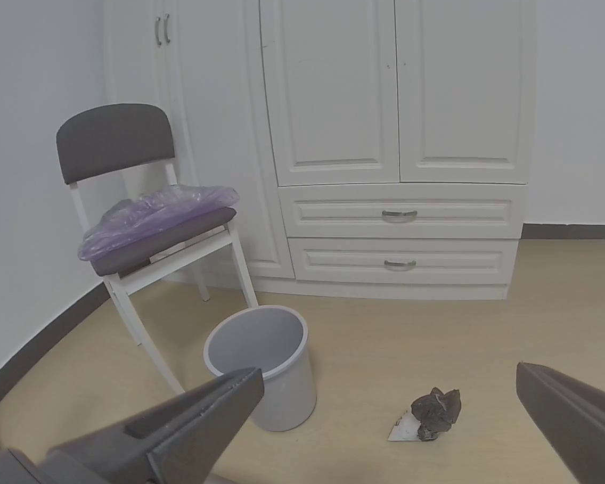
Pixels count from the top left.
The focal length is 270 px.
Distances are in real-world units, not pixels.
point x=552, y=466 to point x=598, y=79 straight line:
1.570 m.
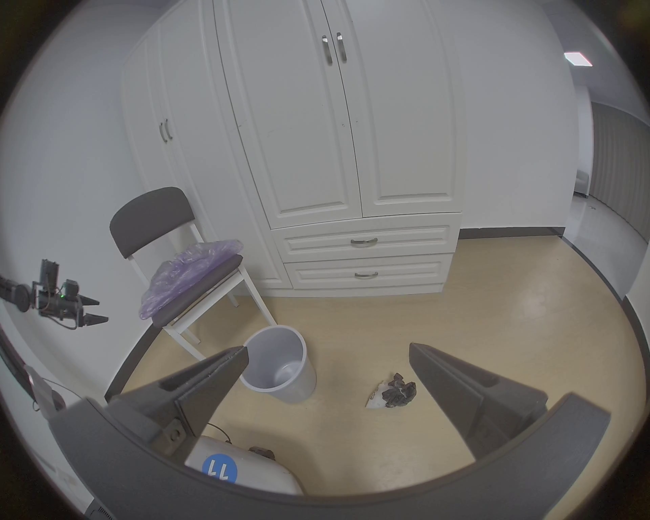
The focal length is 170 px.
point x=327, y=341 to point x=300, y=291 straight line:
0.329 m.
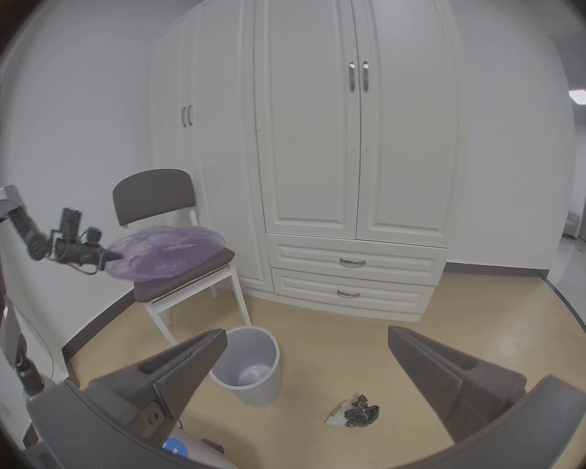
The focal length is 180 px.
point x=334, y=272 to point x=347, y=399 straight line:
0.519 m.
